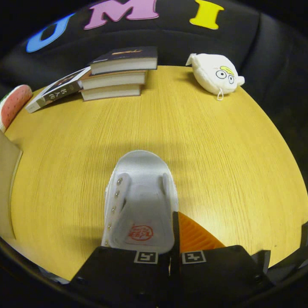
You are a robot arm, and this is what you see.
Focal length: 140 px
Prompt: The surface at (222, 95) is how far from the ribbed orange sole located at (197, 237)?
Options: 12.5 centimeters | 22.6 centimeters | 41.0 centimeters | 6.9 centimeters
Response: 41.0 centimeters

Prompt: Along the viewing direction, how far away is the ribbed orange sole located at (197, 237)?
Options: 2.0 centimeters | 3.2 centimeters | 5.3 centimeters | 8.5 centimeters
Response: 8.5 centimeters

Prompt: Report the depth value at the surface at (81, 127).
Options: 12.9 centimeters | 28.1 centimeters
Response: 28.1 centimeters

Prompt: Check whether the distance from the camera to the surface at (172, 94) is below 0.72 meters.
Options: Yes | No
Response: Yes

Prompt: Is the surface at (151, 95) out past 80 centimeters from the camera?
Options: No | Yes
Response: No

